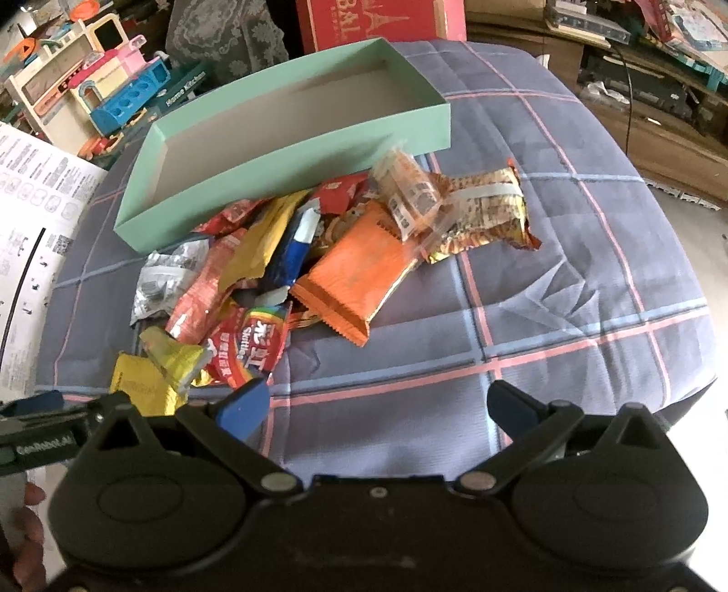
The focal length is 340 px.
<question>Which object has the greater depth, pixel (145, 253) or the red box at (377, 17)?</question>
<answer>The red box at (377, 17).</answer>
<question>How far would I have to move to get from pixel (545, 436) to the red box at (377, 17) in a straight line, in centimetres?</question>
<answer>74.3 centimeters.</answer>
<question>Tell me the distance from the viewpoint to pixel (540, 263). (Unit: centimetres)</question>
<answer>25.8 centimeters.</answer>
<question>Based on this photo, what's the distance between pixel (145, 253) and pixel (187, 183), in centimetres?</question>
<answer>11.0 centimeters.</answer>
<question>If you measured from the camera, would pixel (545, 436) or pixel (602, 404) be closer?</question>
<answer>Pixel (545, 436).</answer>
